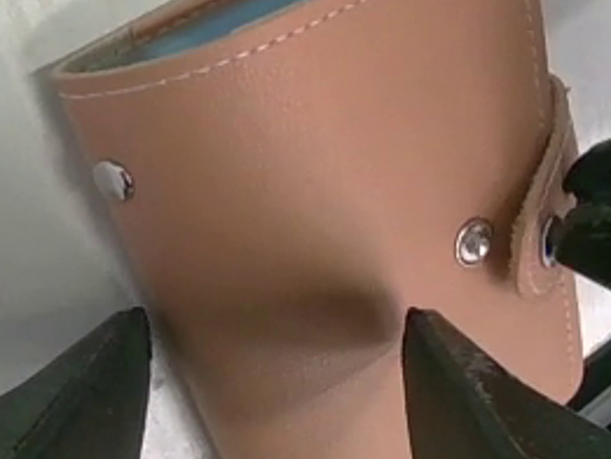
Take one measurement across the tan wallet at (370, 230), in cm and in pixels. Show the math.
Actual span ≈ 8.0 cm
Edge pixels: (162, 332), (573, 133)
Span in the image = √((573 - 162)² + (332 - 133)²) = 457 px
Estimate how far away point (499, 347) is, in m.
0.17
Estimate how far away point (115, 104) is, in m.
0.12
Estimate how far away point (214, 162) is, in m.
0.13
